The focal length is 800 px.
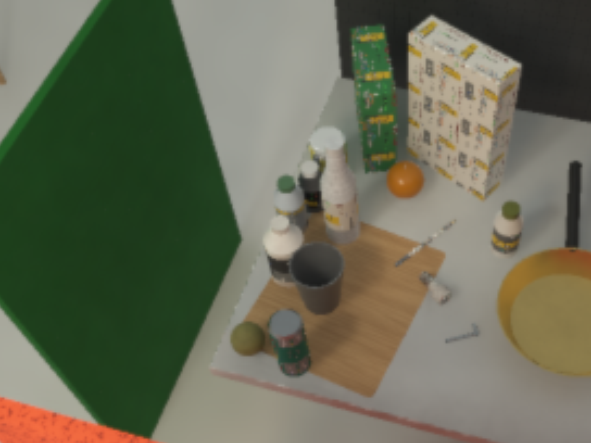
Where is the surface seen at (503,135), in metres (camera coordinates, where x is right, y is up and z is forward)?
(0.347, 0.143, 1.336)

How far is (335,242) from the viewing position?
1417 mm

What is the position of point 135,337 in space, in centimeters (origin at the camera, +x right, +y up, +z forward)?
(-35.8, -26.3, 181.4)

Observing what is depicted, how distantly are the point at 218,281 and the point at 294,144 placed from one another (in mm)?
554

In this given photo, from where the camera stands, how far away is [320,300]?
1284 millimetres

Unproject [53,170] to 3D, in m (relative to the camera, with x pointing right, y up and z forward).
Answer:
(-0.408, 0.084, 1.403)

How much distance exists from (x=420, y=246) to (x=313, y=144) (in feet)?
0.848

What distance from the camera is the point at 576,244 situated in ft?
4.299

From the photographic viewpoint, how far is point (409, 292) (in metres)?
1.343

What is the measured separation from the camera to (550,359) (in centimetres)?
123.3

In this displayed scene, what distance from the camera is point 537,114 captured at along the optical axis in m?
1.552

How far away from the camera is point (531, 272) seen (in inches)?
51.80

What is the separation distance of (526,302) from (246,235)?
117.6 centimetres

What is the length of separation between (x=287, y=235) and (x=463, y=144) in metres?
0.350

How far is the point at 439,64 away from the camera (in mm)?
1291

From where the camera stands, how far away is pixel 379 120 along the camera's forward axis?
139.9cm
